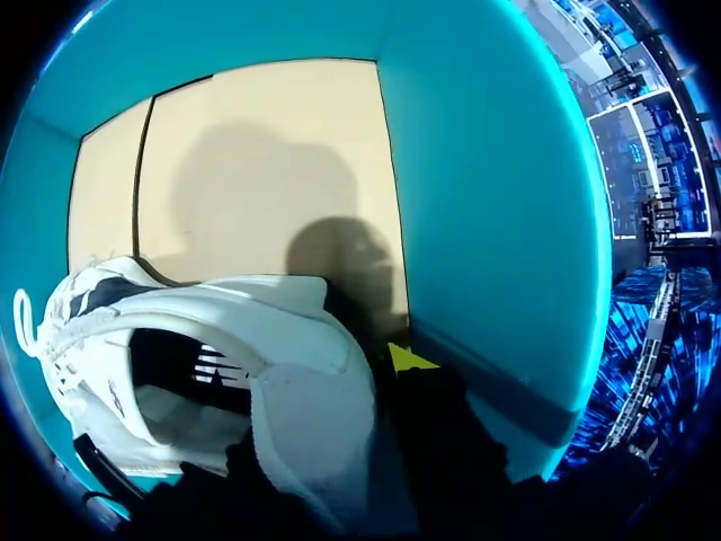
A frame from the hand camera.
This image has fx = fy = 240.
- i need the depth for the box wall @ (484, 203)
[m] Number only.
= 0.077
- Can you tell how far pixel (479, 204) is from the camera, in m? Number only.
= 0.080
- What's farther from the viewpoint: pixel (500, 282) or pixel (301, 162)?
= pixel (301, 162)
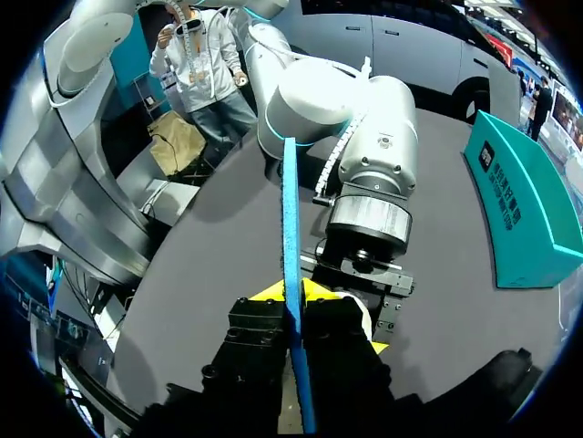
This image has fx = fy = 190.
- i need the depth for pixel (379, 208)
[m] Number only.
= 0.120
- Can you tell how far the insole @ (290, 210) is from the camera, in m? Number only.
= 0.098
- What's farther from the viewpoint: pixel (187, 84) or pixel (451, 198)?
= pixel (187, 84)
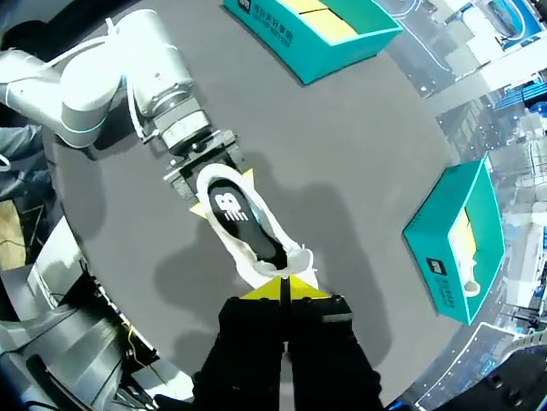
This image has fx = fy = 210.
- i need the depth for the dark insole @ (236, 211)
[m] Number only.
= 0.338
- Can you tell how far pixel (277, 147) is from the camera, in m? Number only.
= 0.396
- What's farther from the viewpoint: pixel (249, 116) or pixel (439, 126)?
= pixel (439, 126)
